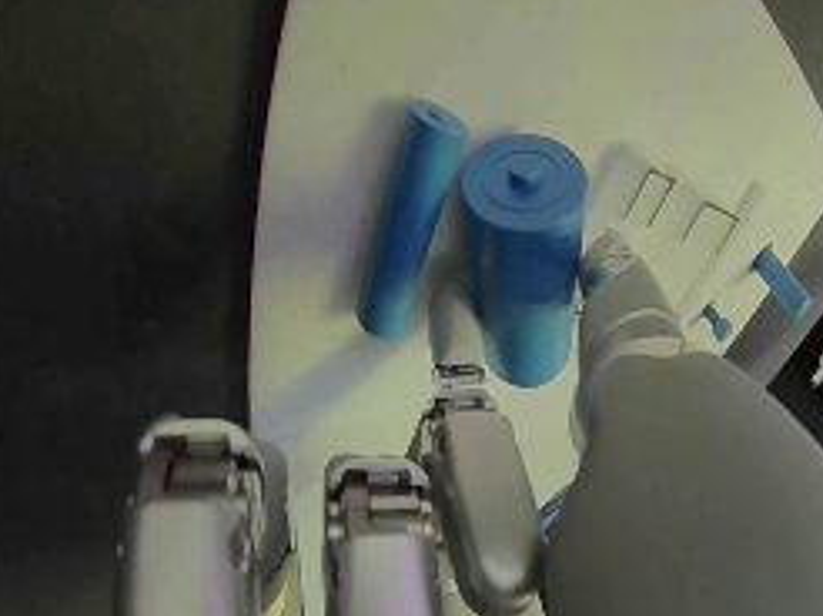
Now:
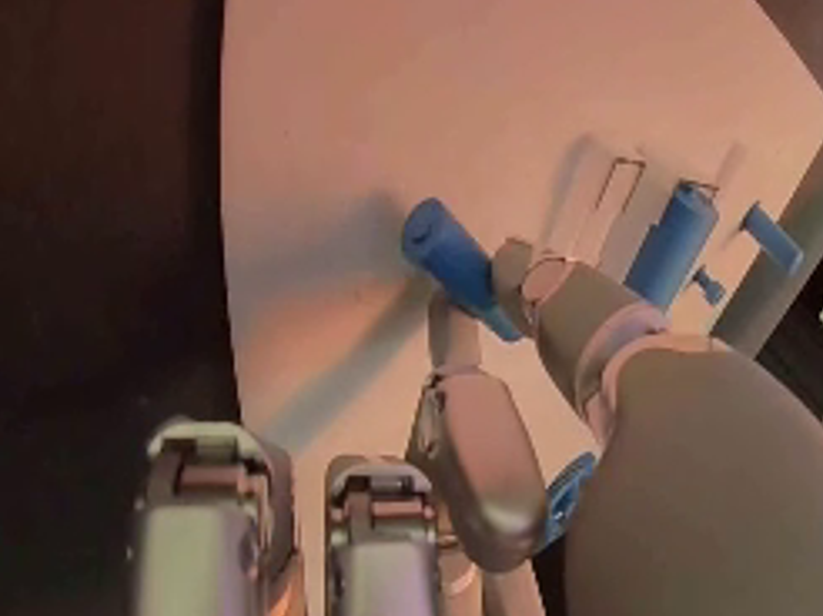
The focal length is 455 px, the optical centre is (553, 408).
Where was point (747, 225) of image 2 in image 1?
[758, 267]
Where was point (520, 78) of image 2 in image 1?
[569, 70]
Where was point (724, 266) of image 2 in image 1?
[733, 303]
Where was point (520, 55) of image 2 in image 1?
[572, 47]
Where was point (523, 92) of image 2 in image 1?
[570, 85]
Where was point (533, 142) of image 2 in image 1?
[573, 138]
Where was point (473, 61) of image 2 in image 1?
[529, 43]
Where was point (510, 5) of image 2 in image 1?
out of view
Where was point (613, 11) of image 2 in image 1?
[660, 25]
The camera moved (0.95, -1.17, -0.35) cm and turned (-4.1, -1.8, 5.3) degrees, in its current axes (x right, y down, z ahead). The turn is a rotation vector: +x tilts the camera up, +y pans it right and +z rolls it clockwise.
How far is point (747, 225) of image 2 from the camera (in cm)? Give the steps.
Match in image 1: (758, 267)
Lens distortion: too large to triangulate
Estimated depth ≈ 26.6 cm
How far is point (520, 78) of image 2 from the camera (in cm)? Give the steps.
Match in image 1: (569, 70)
Lens distortion: too large to triangulate
Estimated depth ≈ 11.1 cm
